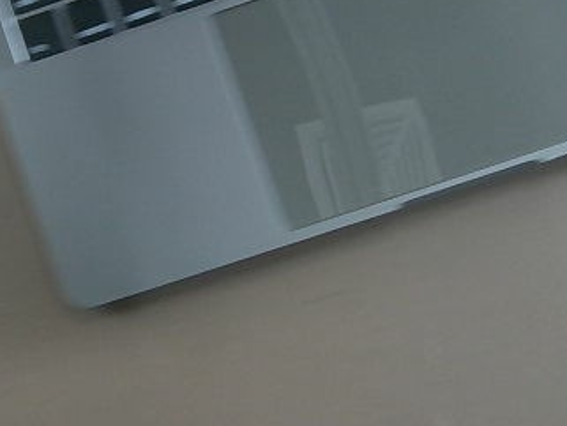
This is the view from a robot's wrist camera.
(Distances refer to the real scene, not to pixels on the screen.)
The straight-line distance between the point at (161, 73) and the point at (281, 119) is 48 mm.
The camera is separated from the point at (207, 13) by 306 mm.
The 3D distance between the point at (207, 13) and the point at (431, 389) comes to 161 mm.
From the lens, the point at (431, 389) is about 305 mm away.
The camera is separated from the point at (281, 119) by 306 mm.
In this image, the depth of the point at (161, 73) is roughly 305 mm.
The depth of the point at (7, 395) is 300 mm.
